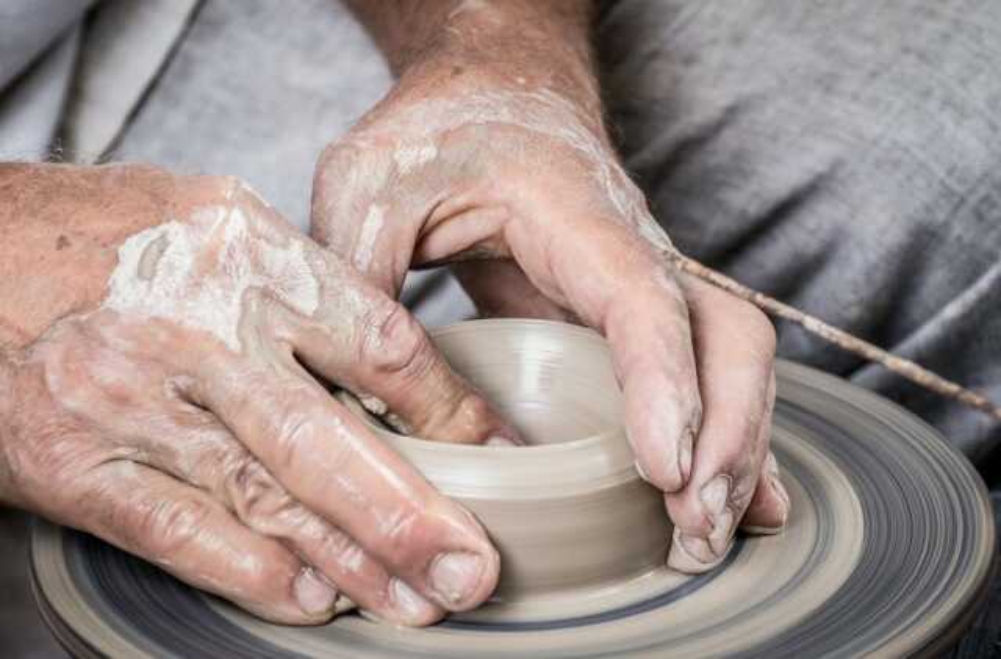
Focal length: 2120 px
From the look of it, the spinning clay vessel at (551,478) is 0.704 metres from the camera.
